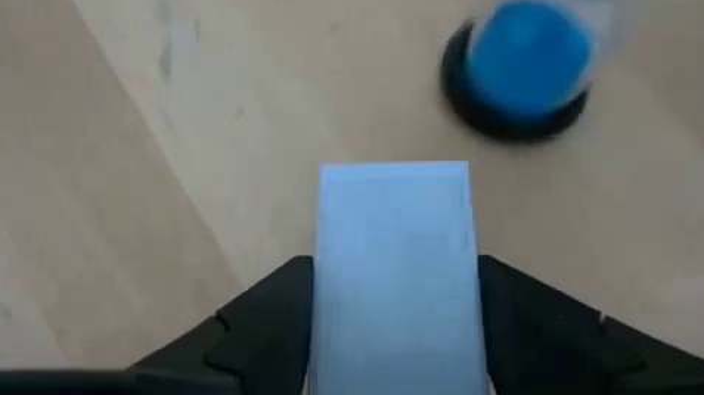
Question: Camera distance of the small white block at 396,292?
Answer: In camera coordinates, the small white block at 396,292 has a depth of 9.7 cm.

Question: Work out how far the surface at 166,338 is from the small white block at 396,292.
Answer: distance from the surface at 166,338 to the small white block at 396,292 is roughly 6.5 cm

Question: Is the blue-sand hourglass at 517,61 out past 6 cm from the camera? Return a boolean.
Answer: True

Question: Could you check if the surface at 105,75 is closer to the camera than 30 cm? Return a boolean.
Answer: True

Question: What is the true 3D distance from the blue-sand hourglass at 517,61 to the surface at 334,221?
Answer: The straight-line distance between the blue-sand hourglass at 517,61 and the surface at 334,221 is 6.8 cm.

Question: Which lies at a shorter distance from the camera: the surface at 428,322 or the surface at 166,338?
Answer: Between the surface at 166,338 and the surface at 428,322, the nearer to the camera turns out to be the surface at 428,322.

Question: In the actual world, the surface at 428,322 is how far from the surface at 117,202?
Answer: The surface at 428,322 and the surface at 117,202 sit about 9.1 cm from each other.

